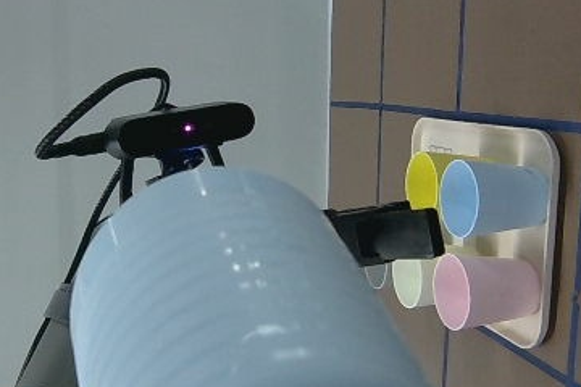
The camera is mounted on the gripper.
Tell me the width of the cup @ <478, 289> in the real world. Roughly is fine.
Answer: 6 centimetres
